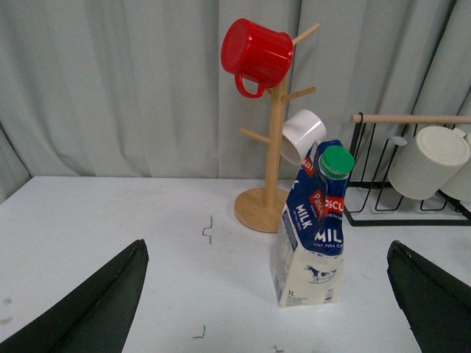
how far to the cup at (255, 51) from the fingertips
Measure in cm. Round it. Say it as you would aloud.
Thirty centimetres.
